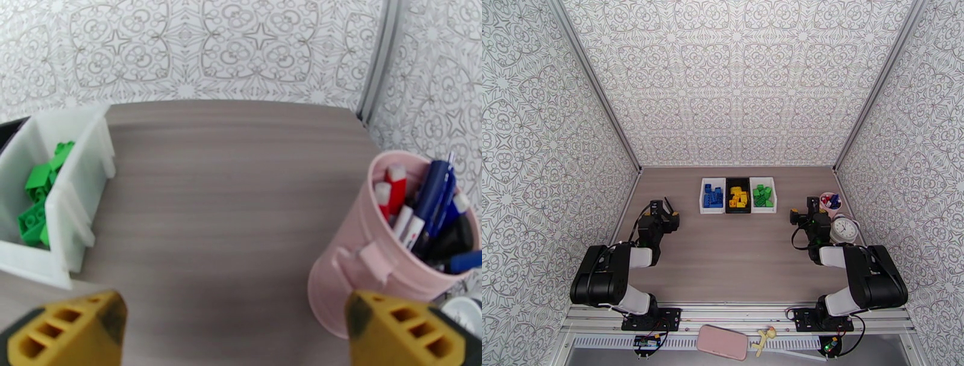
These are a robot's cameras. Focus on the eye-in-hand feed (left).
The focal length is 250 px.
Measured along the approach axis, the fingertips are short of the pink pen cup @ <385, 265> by 1 cm.
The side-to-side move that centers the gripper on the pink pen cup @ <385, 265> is 6 cm to the right.
